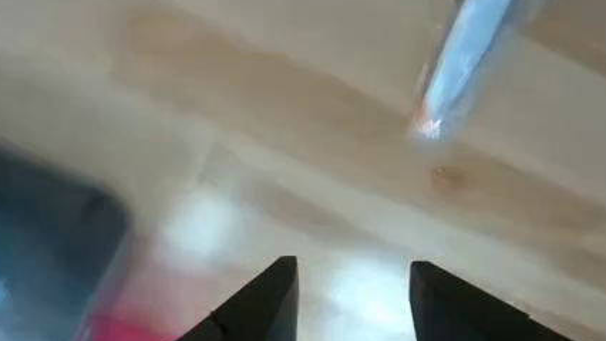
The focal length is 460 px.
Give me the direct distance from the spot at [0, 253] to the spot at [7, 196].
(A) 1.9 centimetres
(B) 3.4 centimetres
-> B
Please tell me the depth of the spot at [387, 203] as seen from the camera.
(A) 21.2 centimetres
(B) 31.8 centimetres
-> A
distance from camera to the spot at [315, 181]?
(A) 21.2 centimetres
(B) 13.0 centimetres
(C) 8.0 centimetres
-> A
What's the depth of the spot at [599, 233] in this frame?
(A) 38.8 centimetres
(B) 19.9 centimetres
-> B
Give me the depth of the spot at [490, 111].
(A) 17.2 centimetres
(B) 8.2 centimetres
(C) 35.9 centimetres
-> A
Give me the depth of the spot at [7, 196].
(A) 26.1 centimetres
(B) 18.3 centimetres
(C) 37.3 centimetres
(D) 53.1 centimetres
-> A
